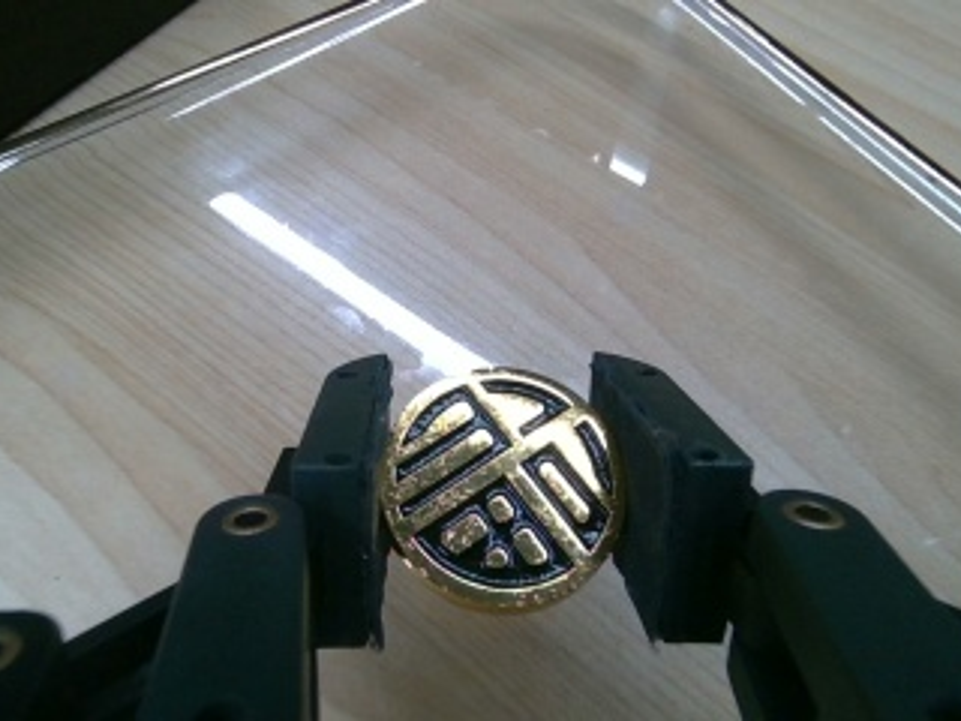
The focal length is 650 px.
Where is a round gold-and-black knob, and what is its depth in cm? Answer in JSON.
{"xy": [500, 488], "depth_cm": 8.7}
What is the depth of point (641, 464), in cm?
8.3
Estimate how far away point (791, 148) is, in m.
0.179
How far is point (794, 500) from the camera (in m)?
0.070
